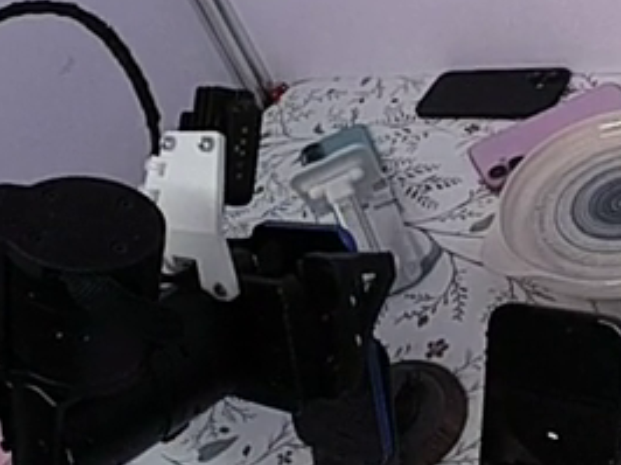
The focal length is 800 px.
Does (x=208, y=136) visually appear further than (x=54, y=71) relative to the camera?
No

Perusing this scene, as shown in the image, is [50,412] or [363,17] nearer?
[50,412]

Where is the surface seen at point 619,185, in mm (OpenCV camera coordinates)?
(226, -32, 552)

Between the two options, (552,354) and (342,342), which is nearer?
(552,354)

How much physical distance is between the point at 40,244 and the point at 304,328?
13.7 cm

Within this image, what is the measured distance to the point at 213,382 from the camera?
33.8cm

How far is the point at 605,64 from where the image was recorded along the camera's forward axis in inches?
26.66

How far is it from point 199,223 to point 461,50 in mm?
506

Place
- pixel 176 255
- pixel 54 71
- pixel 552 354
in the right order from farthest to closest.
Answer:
pixel 54 71 → pixel 176 255 → pixel 552 354

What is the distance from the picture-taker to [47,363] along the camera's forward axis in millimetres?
262

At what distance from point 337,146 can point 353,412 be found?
0.38m

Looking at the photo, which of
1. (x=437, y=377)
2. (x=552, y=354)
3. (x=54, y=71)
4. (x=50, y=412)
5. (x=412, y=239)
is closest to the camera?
(x=50, y=412)

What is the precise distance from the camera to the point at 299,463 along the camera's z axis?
19.89 inches

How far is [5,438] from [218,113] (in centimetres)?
16.6

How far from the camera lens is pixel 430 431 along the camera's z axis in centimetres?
46.8

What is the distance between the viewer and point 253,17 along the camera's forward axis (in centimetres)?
92.4

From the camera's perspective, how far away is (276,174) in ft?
2.64

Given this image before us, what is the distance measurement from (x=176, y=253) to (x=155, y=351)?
5.5 cm

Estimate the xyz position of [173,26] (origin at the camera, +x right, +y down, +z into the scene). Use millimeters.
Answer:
(-160, -241, 904)

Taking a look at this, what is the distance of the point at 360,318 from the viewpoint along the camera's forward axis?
15.28 inches

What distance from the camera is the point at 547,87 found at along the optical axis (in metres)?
0.70

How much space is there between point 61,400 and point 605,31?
570 mm

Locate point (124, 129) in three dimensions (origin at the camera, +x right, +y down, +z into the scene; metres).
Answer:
(-0.209, -0.115, 0.875)
